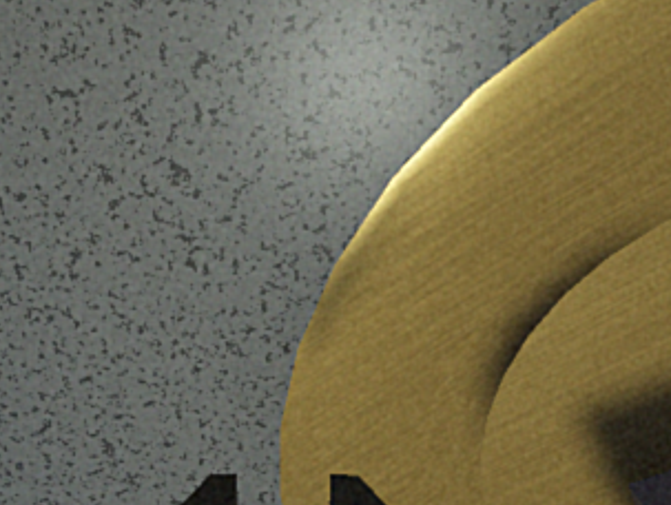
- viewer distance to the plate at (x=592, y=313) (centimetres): 14
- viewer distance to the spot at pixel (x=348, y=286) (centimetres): 12
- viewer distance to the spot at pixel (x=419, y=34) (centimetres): 12
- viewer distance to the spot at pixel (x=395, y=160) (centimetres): 13
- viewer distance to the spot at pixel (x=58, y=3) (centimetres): 11
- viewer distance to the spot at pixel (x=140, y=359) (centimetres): 14
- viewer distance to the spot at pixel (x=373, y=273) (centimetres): 12
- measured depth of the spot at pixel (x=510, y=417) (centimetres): 15
